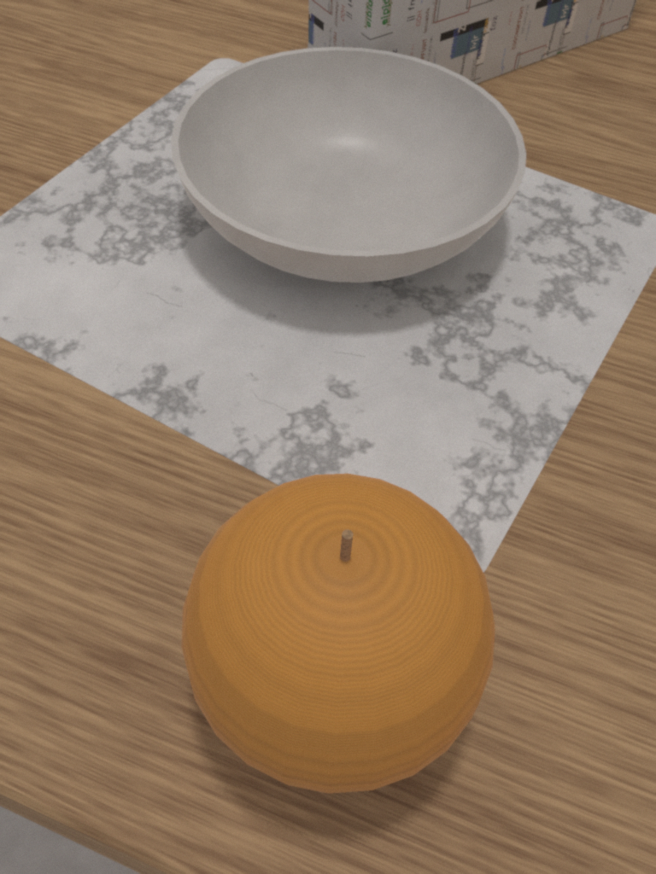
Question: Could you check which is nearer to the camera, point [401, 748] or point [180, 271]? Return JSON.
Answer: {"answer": "point [401, 748]"}

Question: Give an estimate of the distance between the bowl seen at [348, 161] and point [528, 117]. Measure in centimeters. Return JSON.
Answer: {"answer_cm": 10.8}

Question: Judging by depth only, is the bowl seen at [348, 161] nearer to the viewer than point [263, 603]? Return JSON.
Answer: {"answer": false}

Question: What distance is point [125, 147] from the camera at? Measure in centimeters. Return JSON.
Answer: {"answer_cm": 42.0}

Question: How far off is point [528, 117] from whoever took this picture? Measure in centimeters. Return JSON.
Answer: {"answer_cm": 44.8}

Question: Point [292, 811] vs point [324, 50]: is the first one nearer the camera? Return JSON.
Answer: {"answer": true}

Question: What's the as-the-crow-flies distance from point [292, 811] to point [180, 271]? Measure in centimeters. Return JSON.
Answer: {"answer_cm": 22.4}

